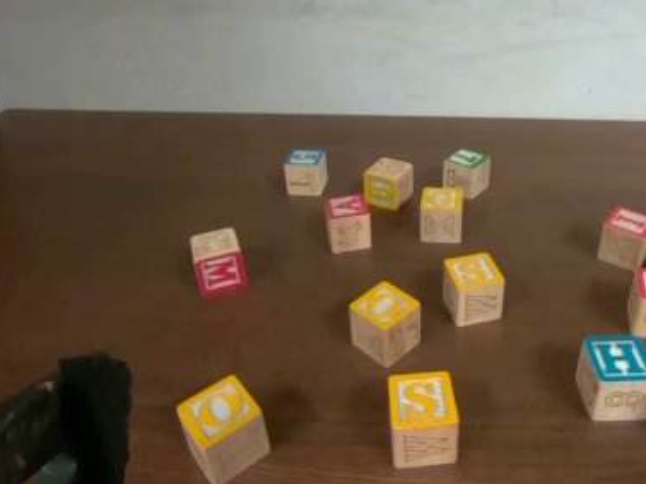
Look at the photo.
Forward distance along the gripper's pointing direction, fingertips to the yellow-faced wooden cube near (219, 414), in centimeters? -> 11.3
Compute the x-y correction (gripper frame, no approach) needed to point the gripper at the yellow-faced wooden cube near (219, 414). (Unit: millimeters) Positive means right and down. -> (-84, 138)
